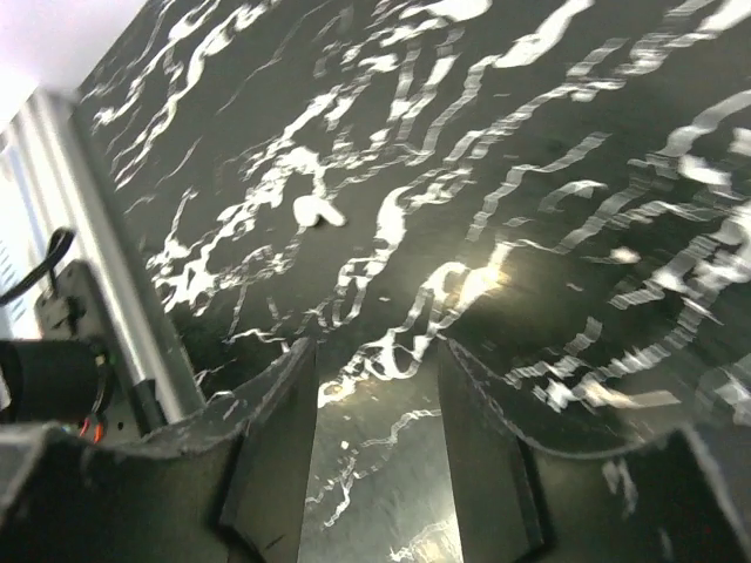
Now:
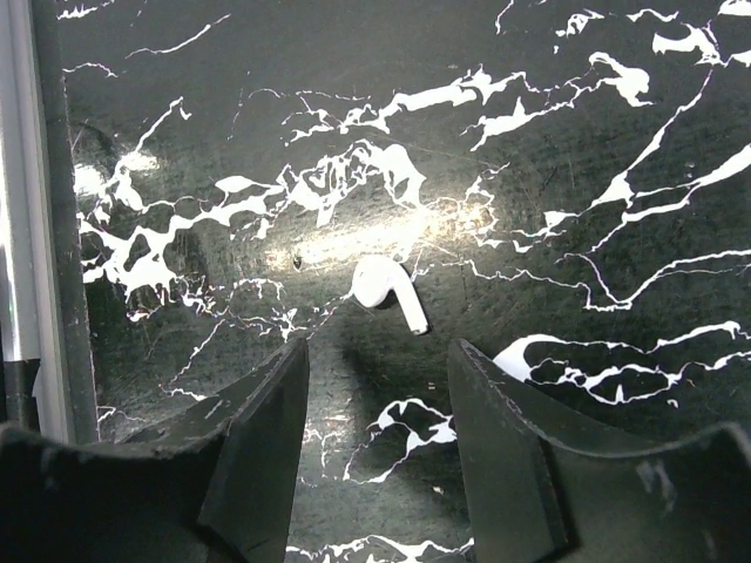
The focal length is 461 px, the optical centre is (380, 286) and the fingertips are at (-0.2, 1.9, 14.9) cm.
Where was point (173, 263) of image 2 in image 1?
[211, 270]
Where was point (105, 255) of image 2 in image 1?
[173, 290]
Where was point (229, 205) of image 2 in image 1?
[228, 224]
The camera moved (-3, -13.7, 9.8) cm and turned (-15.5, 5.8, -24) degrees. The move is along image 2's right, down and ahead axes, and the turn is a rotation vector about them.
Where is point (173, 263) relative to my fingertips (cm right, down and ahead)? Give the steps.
Match in image 1: (211, 270)
Lens distortion: small
Without the rotation = (211, 270) rotated by (15.5, -5.8, 24) degrees = (194, 53)
Shift in y = 53 - 263 = -210 px
Pixels from centre = 53 - 286 = -233 px
Depth = (focal length * move down - pixels from centre * move ahead) / shift = (461 * (-13.7) - (-233) * 9.8) / (-210) = (-6315.7 - (-2283.4)) / (-210) = -4032.3 / (-210) = 19.2 cm
Right of the camera = (x - centre x) * depth / focal length = (173 - 380) * 19.2 / 461 = -8.6 cm
Down from the camera = (y - centre y) * depth / focal length = (263 - 286) * 19.2 / 461 = -1.0 cm
Offset = (right, down, depth) - fingertips = (-8.6, -1.0, 19.2) - (-0.2, 1.9, 14.9) = (-8.4, -2.9, 4.3) cm
If I closed now, would that point be between the fingertips? no
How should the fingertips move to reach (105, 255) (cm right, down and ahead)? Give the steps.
Match in image 1: (173, 290)
Lens distortion: small
Without the rotation = (173, 290) rotated by (15.5, -5.8, 24) degrees = (146, 56)
Shift in y = 56 - 255 = -199 px
Pixels from centre = 56 - 286 = -230 px
Depth = (focal length * move down - pixels from centre * move ahead) / shift = (461 * (-13.7) - (-230) * 9.8) / (-199) = (-6315.7 - (-2254)) / (-199) = -4061.7 / (-199) = 20.4 cm
Right of the camera: about -12.3 cm
Down from the camera: about -1.4 cm
Offset = (right, down, depth) - fingertips = (-12.3, -1.4, 20.4) - (-0.2, 1.9, 14.9) = (-12.1, -3.3, 5.5) cm
If I closed now, would that point be between the fingertips? no
